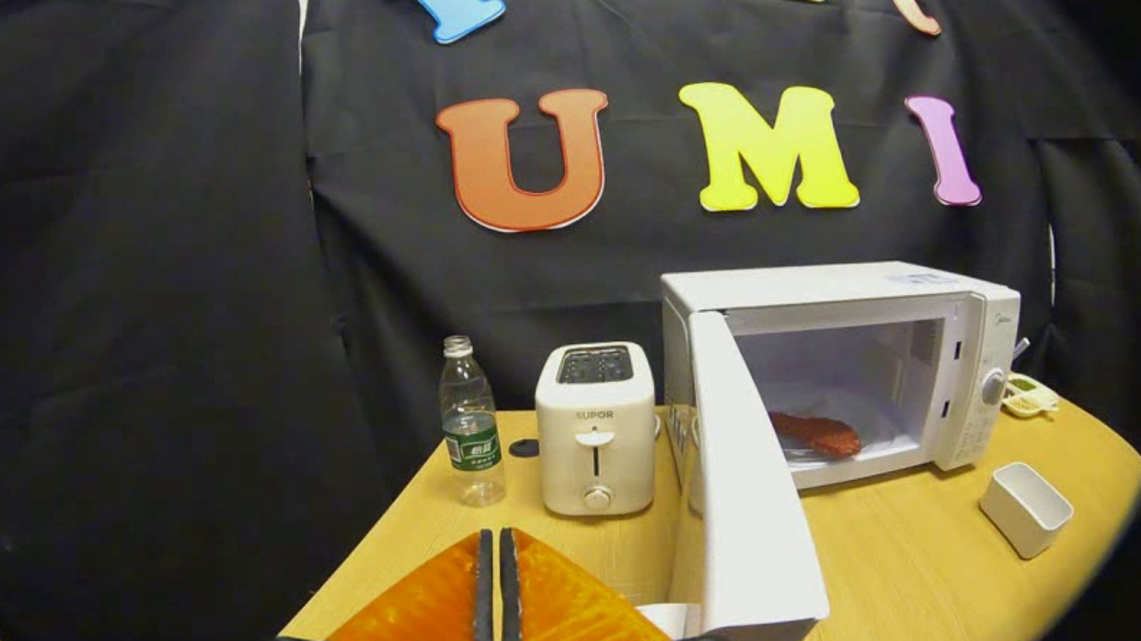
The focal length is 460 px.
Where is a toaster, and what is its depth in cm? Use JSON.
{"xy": [594, 395], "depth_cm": 41.6}
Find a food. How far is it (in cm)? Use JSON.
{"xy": [831, 438], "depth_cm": 40.2}
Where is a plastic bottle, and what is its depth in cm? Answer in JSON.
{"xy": [466, 402], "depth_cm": 46.3}
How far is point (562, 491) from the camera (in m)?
0.44
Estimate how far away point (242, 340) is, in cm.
65.1
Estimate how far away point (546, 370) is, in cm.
50.4
